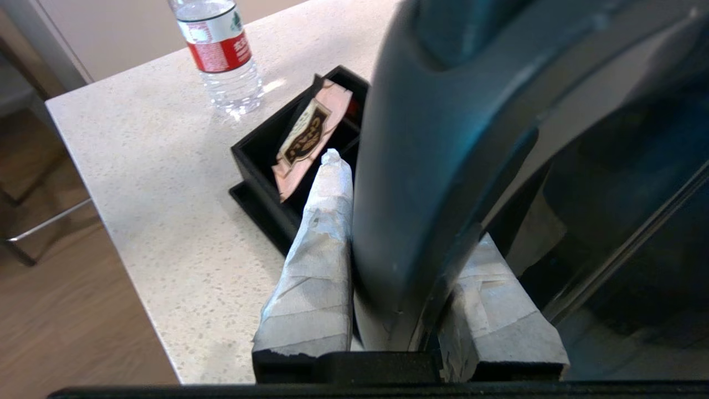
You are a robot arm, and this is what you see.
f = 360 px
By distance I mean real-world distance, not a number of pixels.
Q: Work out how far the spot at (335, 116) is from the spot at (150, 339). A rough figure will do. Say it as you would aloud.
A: One hundred nine centimetres.
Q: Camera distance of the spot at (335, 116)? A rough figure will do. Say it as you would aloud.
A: Twenty-five centimetres.
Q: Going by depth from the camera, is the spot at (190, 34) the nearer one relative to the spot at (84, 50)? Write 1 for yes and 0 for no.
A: 1
